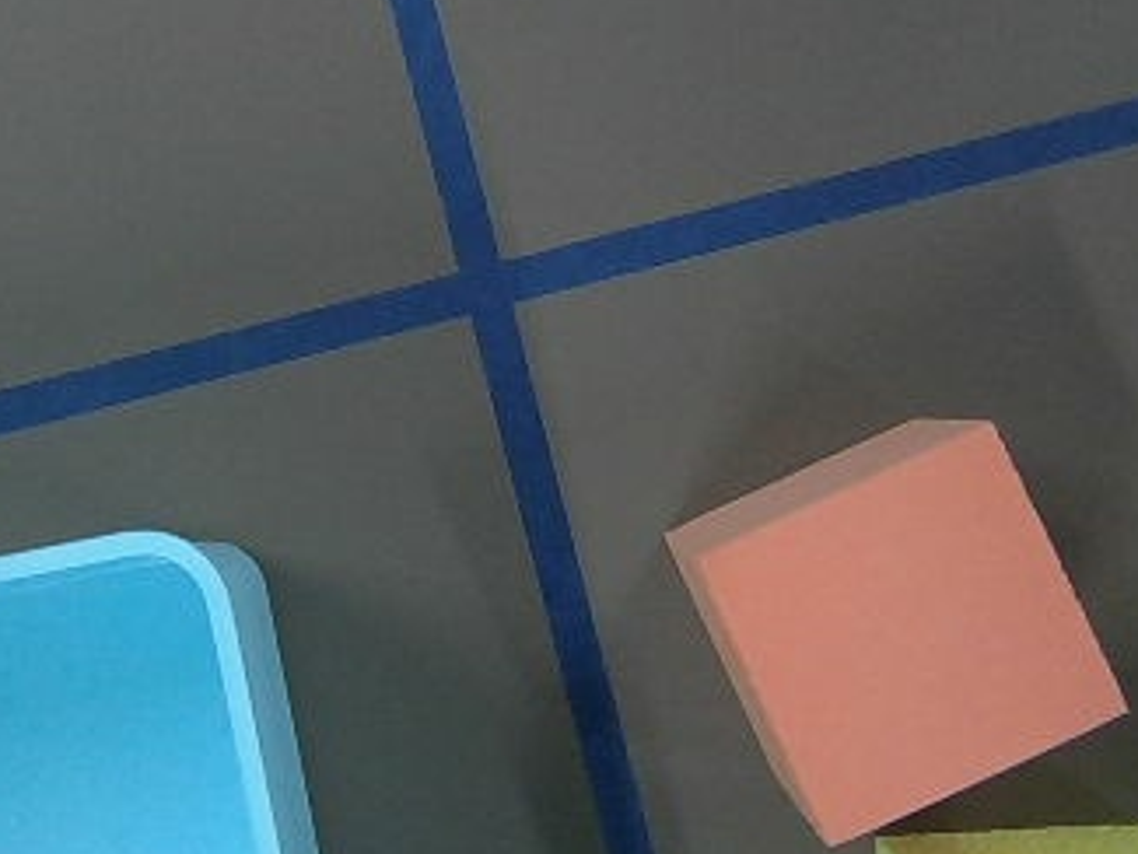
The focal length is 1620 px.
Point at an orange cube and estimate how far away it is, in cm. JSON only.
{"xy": [894, 628], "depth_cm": 30.5}
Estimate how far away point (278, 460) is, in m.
0.370
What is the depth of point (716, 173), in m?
0.368
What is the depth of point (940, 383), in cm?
36.4
